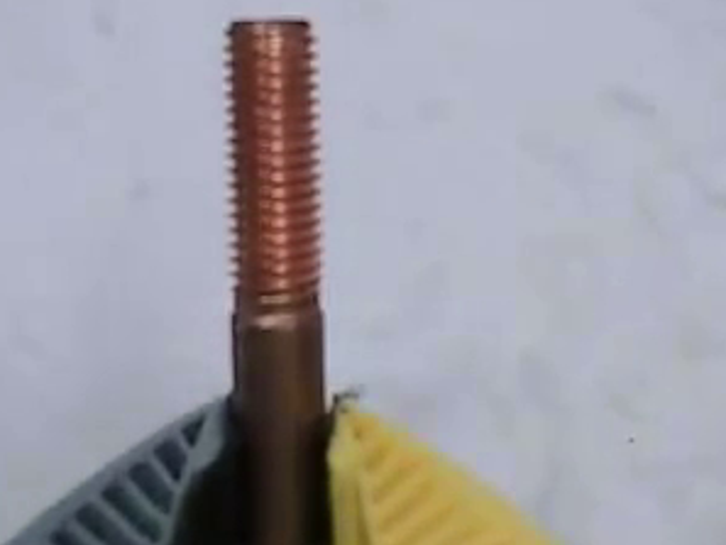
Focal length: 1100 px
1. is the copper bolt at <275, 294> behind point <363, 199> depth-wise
no
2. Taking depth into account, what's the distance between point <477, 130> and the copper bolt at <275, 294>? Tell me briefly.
It's about 0.108 m.
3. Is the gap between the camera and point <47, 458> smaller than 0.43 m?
yes
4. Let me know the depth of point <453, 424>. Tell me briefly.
Its depth is about 0.217 m.
